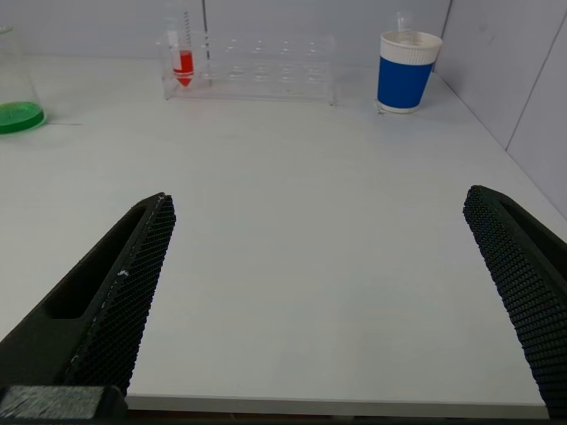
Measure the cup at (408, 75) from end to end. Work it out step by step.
Actual span ~ 10.9 cm
Edge pixels: (406, 113), (412, 31)
Span in pixels = sqrt((412 - 406)**2 + (113 - 31)**2) = 82 px
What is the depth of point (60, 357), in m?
0.067
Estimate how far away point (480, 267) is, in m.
0.303
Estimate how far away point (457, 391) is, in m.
0.222
